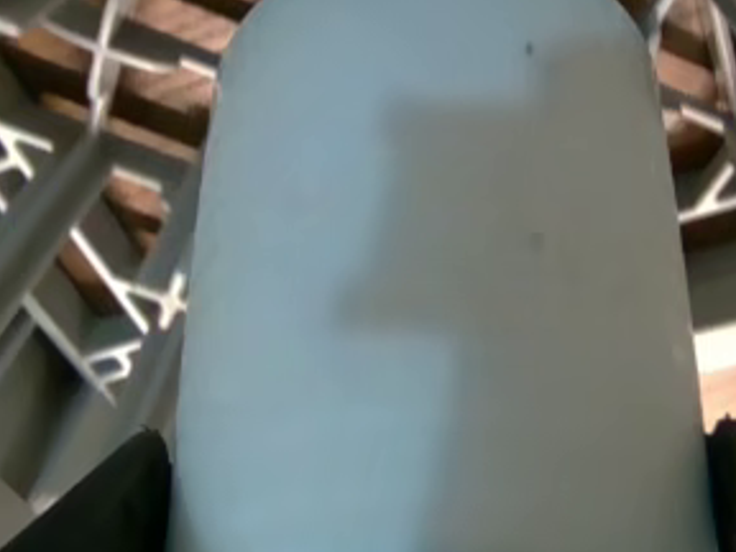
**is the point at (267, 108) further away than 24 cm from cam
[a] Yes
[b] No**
[b] No

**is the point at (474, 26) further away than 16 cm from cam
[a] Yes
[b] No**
[b] No

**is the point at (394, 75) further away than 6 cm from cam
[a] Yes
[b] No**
[a] Yes

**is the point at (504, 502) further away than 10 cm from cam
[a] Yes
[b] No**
[b] No

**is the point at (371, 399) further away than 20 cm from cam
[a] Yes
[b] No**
[b] No

